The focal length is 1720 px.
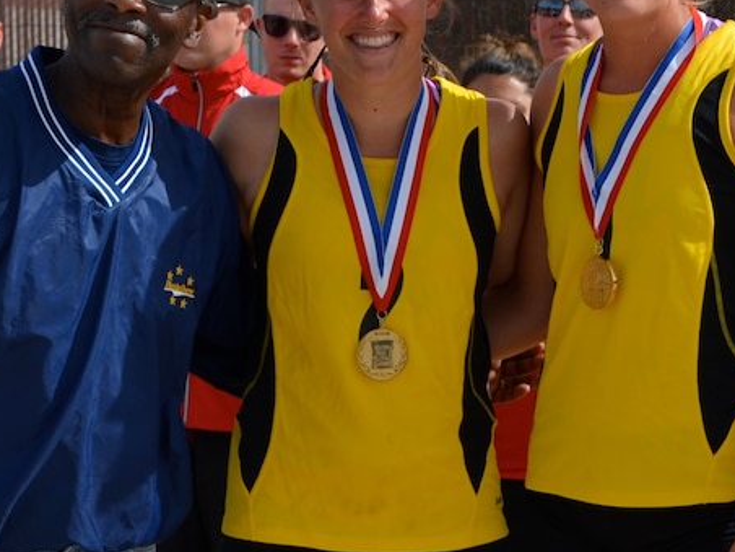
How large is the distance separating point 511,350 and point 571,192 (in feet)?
1.17

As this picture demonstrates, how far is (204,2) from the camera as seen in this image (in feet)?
9.39

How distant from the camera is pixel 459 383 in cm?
287

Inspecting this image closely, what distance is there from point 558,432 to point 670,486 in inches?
8.1

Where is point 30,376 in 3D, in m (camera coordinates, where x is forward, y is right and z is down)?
(2.60, -0.51, 0.15)

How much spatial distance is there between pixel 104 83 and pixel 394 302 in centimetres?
59

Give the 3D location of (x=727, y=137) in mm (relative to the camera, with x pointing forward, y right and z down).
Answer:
(2745, 568, -218)

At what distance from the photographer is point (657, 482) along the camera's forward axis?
2.75 meters

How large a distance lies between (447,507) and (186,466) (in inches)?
17.2

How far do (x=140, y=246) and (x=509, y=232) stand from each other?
27.3 inches

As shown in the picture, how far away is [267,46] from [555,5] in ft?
2.67

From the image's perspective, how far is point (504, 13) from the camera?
1688cm

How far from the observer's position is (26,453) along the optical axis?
261 centimetres

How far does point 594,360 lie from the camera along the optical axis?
2791 mm

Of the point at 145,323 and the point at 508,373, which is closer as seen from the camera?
the point at 145,323

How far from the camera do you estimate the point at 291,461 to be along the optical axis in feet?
9.31

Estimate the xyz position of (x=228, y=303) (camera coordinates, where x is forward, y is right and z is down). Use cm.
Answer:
(291, -24, 5)

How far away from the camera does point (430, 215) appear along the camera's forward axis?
2869 mm

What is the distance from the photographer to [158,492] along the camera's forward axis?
2.77m

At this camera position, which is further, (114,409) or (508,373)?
(508,373)
